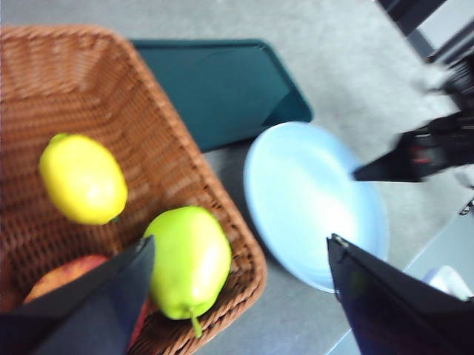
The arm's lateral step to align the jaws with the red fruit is 11.1 cm left.
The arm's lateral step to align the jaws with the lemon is 11.5 cm left.
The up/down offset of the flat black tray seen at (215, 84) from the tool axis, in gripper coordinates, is 3.1 cm up.
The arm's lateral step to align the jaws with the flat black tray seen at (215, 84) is 3.6 cm left.
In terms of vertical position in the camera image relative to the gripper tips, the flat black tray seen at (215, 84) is further up.
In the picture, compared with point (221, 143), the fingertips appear lower.
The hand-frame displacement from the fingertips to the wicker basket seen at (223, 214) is 1.7 cm left, 6.4 cm down and 15.3 cm forward.
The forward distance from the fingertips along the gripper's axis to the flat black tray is 35.4 cm.
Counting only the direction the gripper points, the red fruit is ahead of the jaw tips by 6.1 cm.
